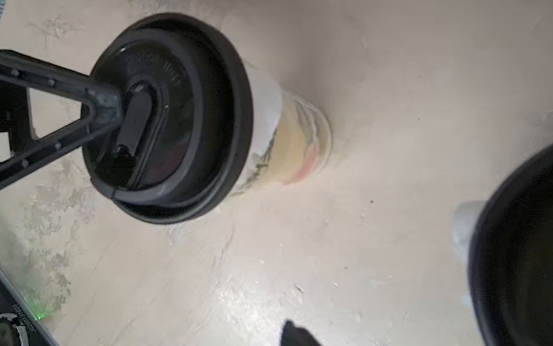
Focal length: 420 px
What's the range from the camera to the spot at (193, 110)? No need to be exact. Approximately 17cm
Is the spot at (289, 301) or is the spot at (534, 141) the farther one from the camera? The spot at (289, 301)
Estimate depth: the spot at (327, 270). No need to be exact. Approximately 33cm
